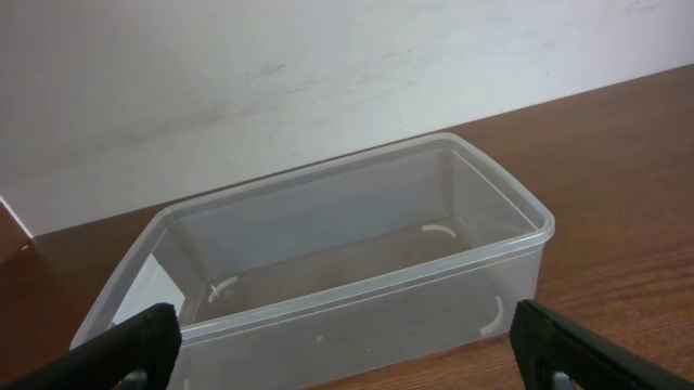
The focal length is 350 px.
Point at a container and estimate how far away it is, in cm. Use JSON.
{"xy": [348, 265], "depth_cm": 37.5}
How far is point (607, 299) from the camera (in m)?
0.27
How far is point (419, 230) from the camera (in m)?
0.40
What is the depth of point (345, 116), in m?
0.60
